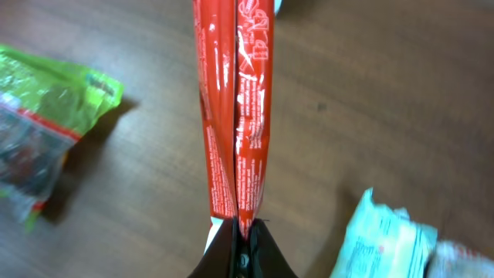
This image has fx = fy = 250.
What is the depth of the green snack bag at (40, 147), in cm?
25.2
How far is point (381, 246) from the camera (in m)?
0.227
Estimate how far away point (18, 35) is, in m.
0.310
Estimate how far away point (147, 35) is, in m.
0.317
